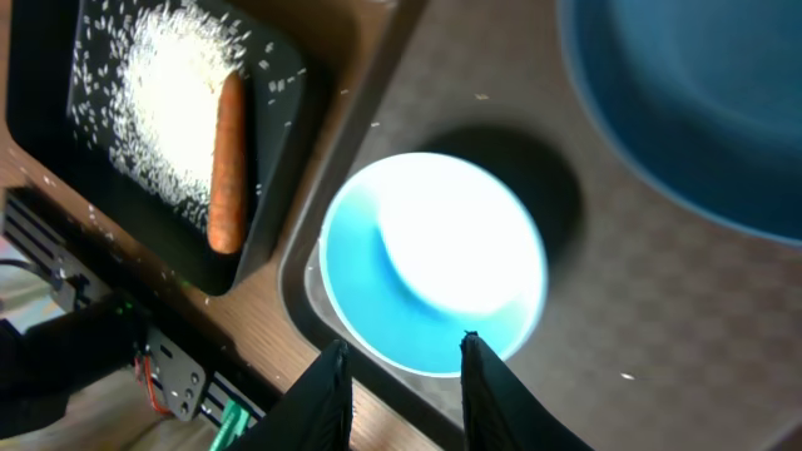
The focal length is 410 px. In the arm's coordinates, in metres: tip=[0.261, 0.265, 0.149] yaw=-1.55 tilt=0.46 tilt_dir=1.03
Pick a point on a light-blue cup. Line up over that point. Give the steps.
Light-blue cup: pixel (421, 287)
Where the gripper would land: (502, 237)
Gap right in the picture ≈ -0.050 m
Gap up in the picture ≈ -0.038 m
Picture right, in the arm's axes = (cos(yaw), sin(yaw)) = (cos(-1.55), sin(-1.55)) = (0.021, -1.000)
Picture up, in the arm's axes = (-sin(yaw), cos(yaw)) = (1.000, 0.021)
Move = gap right × picture right + gap up × picture up = -0.050 × (0.021, -1.000) + (-0.038) × (1.000, 0.021) = (-0.039, 0.049) m
New position = tip + move = (0.261, 0.265) + (-0.039, 0.049) = (0.222, 0.314) m
Length of the move = √((-0.039)² + 0.049²) = 0.063 m
Lined up to begin with (within 0.02 m)? 0.063 ≥ 0.02, so no
